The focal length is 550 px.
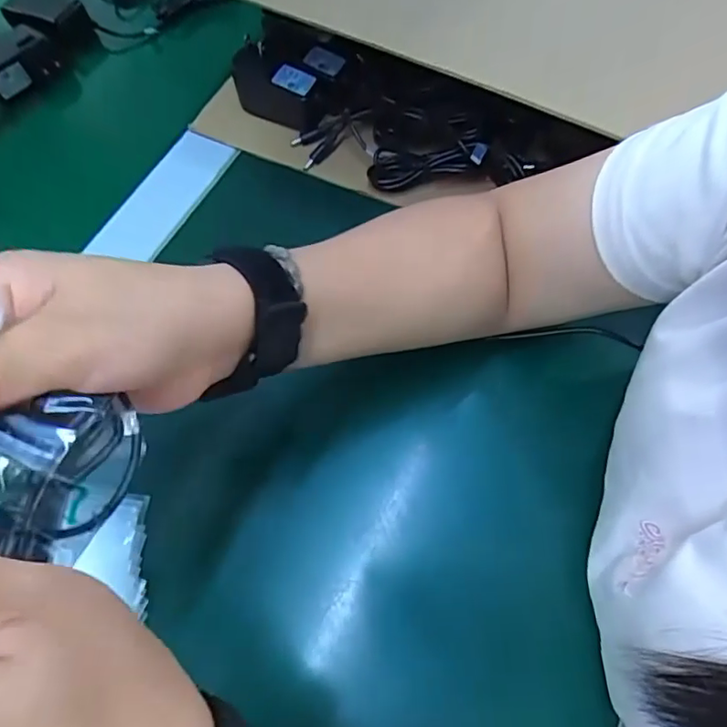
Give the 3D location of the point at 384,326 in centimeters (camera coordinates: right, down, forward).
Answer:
(1.2, -1.8, 29.7)

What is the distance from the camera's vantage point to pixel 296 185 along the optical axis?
45.7 centimetres

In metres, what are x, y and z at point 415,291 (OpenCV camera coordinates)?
(0.028, -0.037, 0.296)

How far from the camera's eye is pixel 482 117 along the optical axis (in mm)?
424

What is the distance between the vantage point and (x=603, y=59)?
2.017 ft

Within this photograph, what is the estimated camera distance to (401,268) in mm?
296

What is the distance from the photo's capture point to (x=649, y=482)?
0.807 ft

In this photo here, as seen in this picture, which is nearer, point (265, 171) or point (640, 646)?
point (640, 646)

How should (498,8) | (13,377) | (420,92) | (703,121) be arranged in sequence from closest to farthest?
(13,377) < (703,121) < (420,92) < (498,8)

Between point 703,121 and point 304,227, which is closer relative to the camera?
point 703,121

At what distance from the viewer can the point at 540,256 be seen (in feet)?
0.98

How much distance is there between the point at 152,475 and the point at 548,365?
0.27 metres

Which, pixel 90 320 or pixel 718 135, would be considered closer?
pixel 90 320

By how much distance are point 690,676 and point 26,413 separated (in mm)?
243

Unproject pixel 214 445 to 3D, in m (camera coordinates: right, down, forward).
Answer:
(-0.098, 0.056, 0.360)

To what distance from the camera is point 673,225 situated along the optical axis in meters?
0.24

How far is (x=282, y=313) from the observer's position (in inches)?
8.92

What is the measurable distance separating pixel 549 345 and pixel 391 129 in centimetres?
21.7

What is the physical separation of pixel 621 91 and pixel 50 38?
60.2 cm

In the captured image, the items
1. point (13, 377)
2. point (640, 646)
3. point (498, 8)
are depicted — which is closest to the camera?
point (13, 377)

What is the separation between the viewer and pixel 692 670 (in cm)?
18.2

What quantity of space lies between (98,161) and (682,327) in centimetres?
60.4
